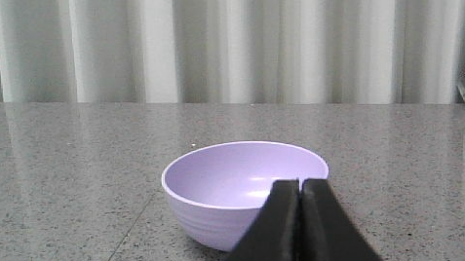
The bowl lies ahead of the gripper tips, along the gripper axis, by 274 mm.
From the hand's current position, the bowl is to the left.
